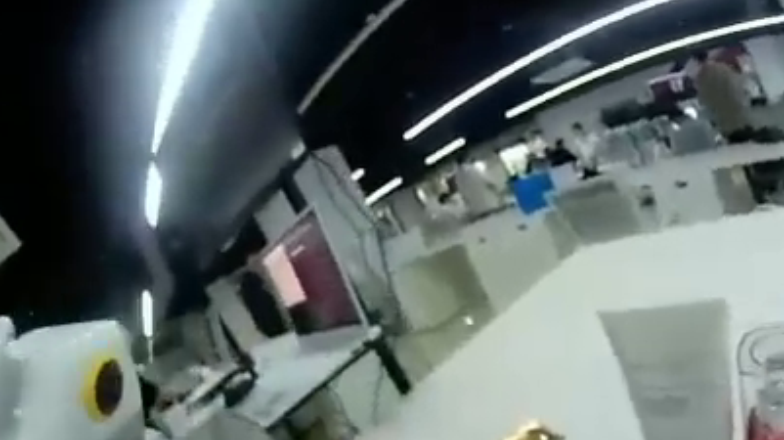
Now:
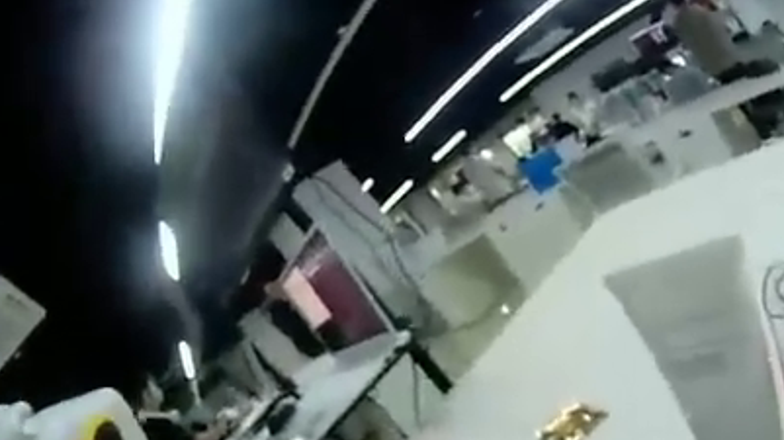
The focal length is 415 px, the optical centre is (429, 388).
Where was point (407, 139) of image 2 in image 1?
[406, 137]
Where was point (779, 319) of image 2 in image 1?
[747, 376]
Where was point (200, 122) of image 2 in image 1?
[219, 82]
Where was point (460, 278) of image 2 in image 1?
[429, 282]
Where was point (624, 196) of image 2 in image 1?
[609, 233]
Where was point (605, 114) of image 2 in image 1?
[605, 150]
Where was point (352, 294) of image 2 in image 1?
[332, 280]
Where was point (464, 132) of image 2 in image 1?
[462, 140]
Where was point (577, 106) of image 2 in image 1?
[580, 137]
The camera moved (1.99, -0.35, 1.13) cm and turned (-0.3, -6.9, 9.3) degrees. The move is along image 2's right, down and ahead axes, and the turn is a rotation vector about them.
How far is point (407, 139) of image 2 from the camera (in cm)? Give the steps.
Match in image 1: (406, 137)
Lens distortion: too large to triangulate
Estimated depth ≈ 459.9 cm
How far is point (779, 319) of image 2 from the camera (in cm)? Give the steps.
Match in image 1: (747, 376)
Lens distortion: too large to triangulate
Estimated depth ≈ 10.7 cm
